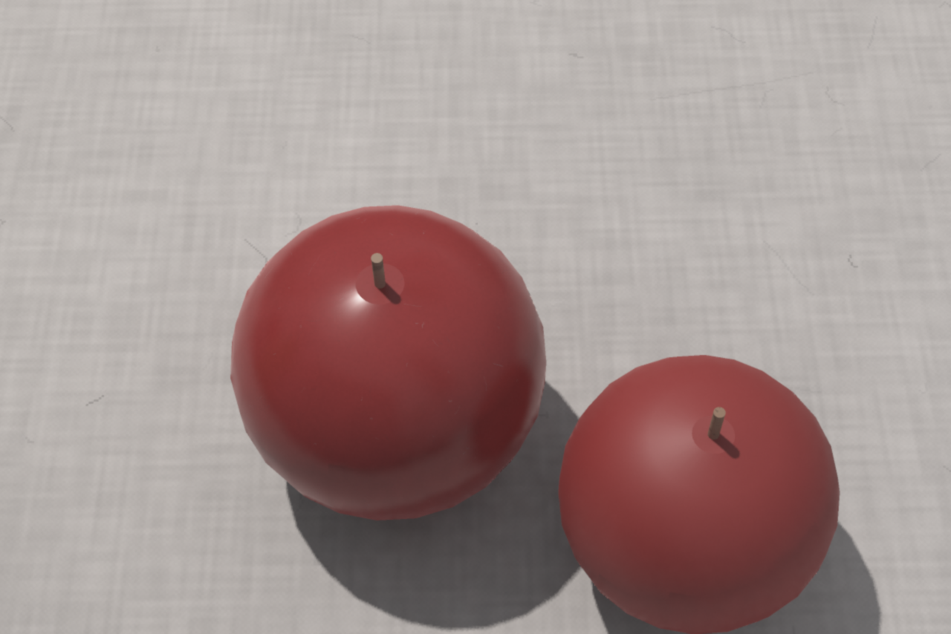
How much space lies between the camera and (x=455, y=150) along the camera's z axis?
43.3 cm

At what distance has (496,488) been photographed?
1.233ft

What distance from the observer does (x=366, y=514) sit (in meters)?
0.342

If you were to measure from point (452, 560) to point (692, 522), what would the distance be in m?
0.077

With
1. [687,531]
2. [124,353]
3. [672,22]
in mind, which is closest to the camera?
[687,531]

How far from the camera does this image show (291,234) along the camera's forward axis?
0.418 metres

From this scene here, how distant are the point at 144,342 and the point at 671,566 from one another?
163 mm

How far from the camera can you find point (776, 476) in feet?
1.033

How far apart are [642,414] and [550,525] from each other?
2.32 inches

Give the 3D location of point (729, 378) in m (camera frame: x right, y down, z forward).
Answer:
(0.057, 0.014, 0.328)

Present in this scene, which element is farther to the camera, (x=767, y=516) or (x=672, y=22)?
(x=672, y=22)

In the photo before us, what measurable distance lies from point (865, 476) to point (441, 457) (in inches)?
4.68

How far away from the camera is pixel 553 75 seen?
0.448 metres

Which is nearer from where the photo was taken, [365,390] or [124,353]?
[365,390]

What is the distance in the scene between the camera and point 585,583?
0.362 metres

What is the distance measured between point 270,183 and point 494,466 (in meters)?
0.130

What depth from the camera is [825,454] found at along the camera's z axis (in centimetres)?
32.7

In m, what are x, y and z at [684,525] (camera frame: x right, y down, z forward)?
(0.044, 0.044, 0.312)

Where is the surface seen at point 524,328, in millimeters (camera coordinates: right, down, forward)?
(11, 3, 337)

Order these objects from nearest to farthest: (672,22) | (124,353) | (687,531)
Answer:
(687,531), (124,353), (672,22)

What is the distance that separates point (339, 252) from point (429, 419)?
0.043m

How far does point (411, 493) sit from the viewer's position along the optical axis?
0.332 metres

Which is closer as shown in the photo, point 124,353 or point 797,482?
point 797,482
